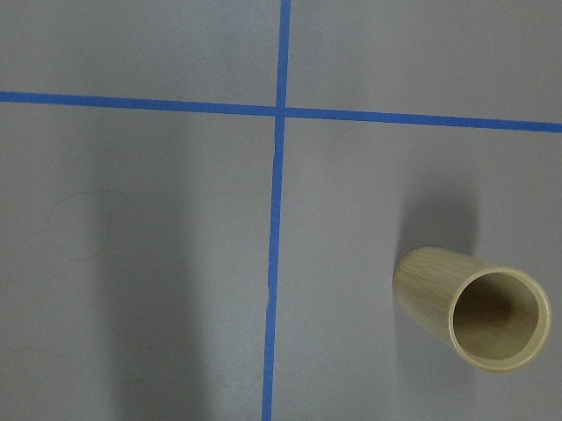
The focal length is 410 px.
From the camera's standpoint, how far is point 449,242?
0.43 m

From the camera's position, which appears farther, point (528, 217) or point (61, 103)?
point (528, 217)

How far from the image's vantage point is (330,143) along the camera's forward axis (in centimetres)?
42.1

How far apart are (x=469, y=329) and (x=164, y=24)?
16.40 inches

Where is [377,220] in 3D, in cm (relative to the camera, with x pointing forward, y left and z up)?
(42.6, -10.0, -1.2)

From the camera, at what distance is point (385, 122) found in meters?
0.42

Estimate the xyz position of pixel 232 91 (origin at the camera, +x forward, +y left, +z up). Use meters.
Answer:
(0.412, 0.051, 0.119)

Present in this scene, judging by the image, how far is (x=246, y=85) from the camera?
41.3 centimetres

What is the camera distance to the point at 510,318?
34.5 cm

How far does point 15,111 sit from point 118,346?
25.6 cm

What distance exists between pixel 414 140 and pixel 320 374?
0.27 meters

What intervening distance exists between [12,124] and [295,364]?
374 millimetres

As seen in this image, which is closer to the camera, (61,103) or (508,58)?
(61,103)

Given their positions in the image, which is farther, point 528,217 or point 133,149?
point 528,217

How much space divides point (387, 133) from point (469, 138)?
88 mm

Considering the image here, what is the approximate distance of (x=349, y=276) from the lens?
1.397ft

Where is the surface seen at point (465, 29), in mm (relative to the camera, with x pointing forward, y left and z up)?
(426, -193, 189)

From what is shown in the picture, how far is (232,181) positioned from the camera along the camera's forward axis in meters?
0.41

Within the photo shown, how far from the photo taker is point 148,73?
0.41m

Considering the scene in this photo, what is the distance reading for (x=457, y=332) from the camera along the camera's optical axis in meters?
0.38

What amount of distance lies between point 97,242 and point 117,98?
14.6 centimetres
